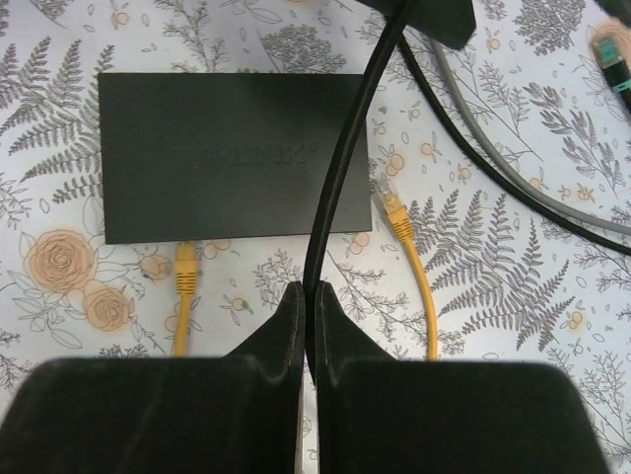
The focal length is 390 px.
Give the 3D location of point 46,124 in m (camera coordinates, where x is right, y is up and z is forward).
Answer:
(-0.168, 0.073, 0.240)

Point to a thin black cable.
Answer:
(340, 168)

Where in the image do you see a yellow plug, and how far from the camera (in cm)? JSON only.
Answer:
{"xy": [185, 271], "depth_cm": 23.4}

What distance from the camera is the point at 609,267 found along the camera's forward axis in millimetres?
295

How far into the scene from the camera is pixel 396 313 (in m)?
0.27

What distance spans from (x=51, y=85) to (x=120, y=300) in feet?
0.47

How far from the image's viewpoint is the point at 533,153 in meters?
0.29

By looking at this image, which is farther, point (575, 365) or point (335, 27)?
point (575, 365)

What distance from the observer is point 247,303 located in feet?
0.84

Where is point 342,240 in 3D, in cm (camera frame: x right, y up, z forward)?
(1.8, 0.1, 26.6)

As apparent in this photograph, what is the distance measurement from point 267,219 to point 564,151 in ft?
0.76

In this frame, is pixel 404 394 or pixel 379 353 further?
pixel 379 353

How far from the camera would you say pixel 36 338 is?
9.36 inches

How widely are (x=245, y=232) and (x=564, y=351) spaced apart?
0.828ft

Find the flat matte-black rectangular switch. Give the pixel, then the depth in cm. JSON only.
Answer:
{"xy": [232, 138], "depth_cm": 23.1}

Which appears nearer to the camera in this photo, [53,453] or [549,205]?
[53,453]

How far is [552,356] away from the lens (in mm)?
287

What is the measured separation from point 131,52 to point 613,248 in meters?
0.37

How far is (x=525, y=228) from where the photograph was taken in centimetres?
28.5

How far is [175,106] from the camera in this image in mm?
226
